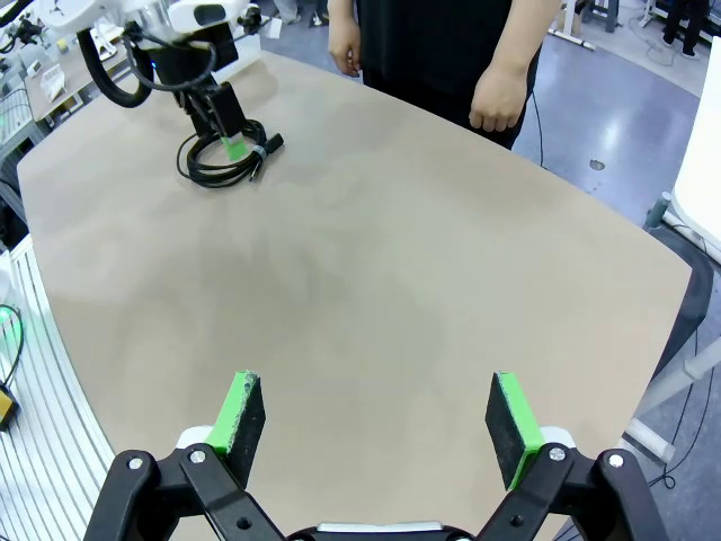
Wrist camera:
depth from camera for the point at (580, 162)
Tell me briefly. Answer: About 168.2 cm.
What's the distance from my viewpoint to the point at (126, 144)? Tell me briefly. Answer: About 64.0 cm.
dist the point at (72, 250) to the point at (373, 206)? Answer in a sentence. Answer: They're about 45.7 cm apart.
Is the point at (202, 68) less than 80 cm away from where the picture was taken? Reply YES or NO. Answer: YES
What depth would a depth sensor at the camera report for the point at (87, 348)? Answer in a sentence. Answer: It's about 41.6 cm away.
Depth reading at the point at (72, 250)? Tell me briefly. Answer: Roughly 51.0 cm from the viewpoint.
